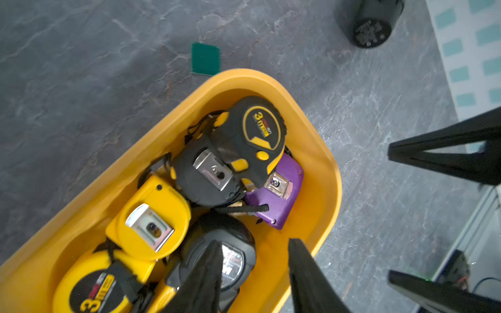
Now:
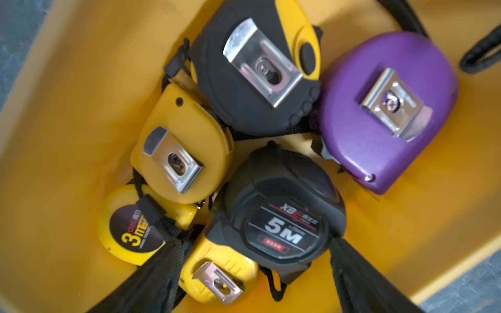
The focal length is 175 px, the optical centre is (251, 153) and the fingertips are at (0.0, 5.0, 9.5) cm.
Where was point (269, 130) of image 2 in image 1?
[218, 203]
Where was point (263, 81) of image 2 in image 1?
[214, 177]
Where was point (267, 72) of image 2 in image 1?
[216, 172]
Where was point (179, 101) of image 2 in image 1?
[159, 186]
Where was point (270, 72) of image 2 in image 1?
[218, 173]
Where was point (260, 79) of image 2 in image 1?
[212, 176]
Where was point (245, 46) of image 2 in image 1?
[205, 161]
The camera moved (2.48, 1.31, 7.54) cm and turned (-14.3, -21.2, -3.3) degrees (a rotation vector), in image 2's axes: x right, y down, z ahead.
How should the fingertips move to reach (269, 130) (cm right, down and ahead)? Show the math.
Match in image 1: (218, 203)
Lens distortion: small, but non-square pixels can throw off triangulation
Estimated depth ≈ 8.8 cm
Right of the camera = (x − centre x) × depth ÷ focal length = (269 − 251) × 8.8 ÷ 175 = 0.9 cm
Down from the camera = (y − centre y) × depth ÷ focal length = (130 − 153) × 8.8 ÷ 175 = -1.2 cm
From the fingertips = (right, down, depth) − fingertips = (0.9, -1.2, 8.8) − (0.0, 5.0, 9.5) = (0.9, -6.2, -0.7) cm
Between the fingers? no
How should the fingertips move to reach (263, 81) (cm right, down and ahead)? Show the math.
Match in image 1: (214, 177)
Lens distortion: small, but non-square pixels can throw off triangulation
Estimated depth ≈ 8.2 cm
Right of the camera ≈ 0.6 cm
Down from the camera ≈ -3.2 cm
From the fingertips = (right, down, depth) − fingertips = (0.6, -3.2, 8.2) − (0.0, 5.0, 9.5) = (0.6, -8.2, -1.3) cm
Between the fingers? no
